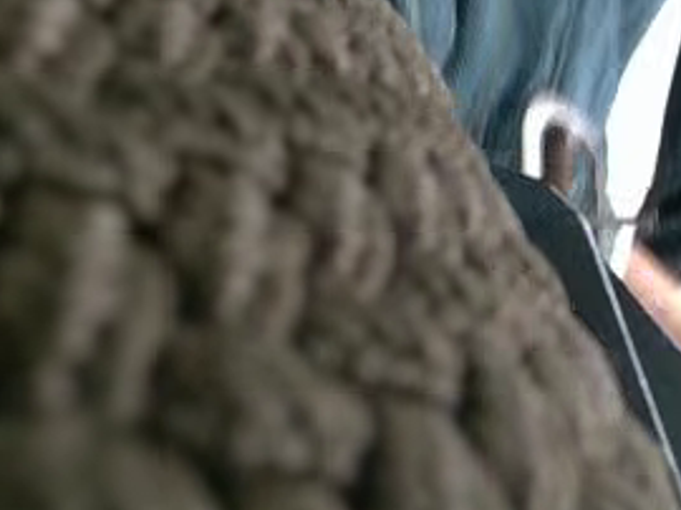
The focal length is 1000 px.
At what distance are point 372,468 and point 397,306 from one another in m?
0.012

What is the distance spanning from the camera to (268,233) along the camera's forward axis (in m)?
0.065

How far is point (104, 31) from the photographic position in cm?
6.8

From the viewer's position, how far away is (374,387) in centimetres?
6.4

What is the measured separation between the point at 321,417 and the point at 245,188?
16mm

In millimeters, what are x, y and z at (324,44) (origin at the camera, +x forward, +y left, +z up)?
(79, 1, 17)

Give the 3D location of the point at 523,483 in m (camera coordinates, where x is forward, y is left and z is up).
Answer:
(0.067, -0.012, -0.015)

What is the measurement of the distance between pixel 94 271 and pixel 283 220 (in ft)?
0.046

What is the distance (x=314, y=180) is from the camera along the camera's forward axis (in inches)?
2.77

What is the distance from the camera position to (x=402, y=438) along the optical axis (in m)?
0.063

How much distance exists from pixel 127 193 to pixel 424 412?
0.023 metres

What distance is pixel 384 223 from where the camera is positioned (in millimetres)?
72

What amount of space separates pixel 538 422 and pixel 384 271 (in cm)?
1.5

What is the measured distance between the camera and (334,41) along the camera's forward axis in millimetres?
79

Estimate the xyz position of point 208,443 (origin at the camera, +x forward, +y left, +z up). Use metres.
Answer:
(0.056, 0.007, -0.010)

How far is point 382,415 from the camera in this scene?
6.3 cm

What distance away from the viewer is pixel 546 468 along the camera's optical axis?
0.227 ft
